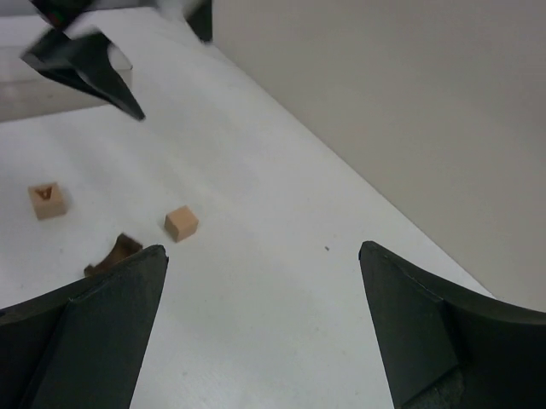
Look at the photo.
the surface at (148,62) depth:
63.0 centimetres.
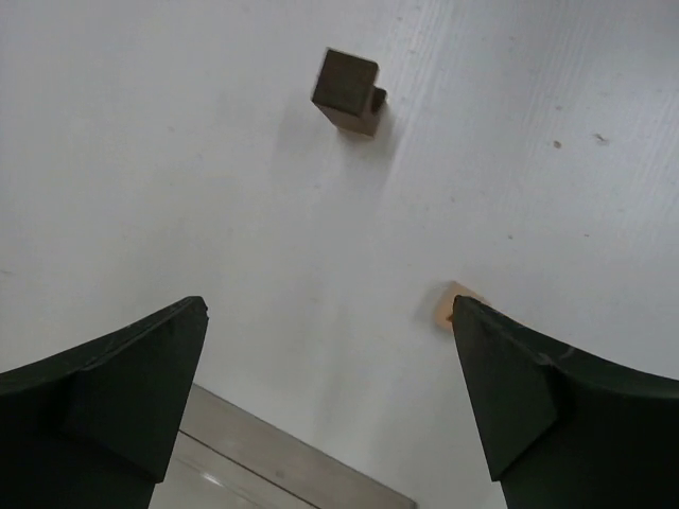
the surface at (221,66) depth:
32.4 centimetres.
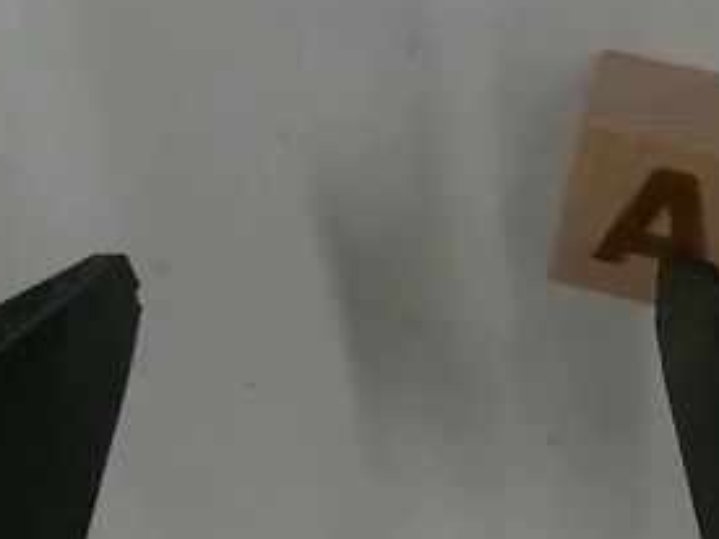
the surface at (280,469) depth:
24.7 centimetres.
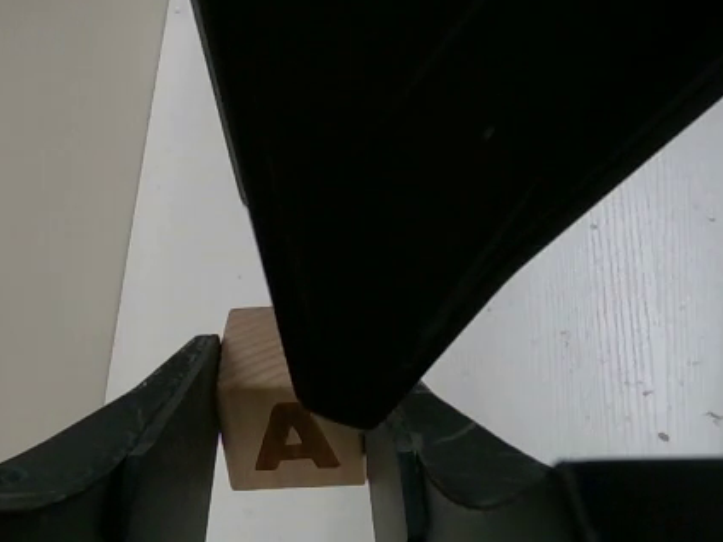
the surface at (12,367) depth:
54.3 centimetres.
